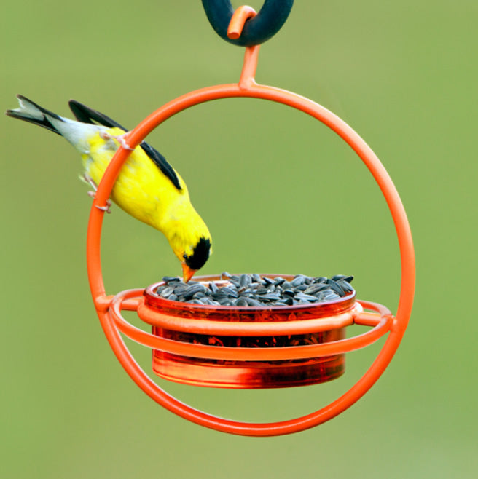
Would you say the pile of seed lies more than 19 cm from where the camera is?
yes
Tell me if the orange glass dish is beyond 24 cm from the camera.
yes
Where along the depth axis is the orange perch ring seen at (x=215, y=351), counting from the camera? (Unit: centimeters)
around 39.9 cm
The spot at (x=170, y=231) — depth? (Unit: centimeters)
around 54.3 cm
Estimate the distance between the camera and the spot at (x=204, y=314). (Unit: centimeters)
around 41.1 cm
So how far away from us is the spot at (x=199, y=343) in this picture? (Unit: centimeters)
around 41.2 cm
Where along the depth axis is the spot at (x=232, y=335), counting from the camera? (Unit: centimeters)
around 40.1 cm
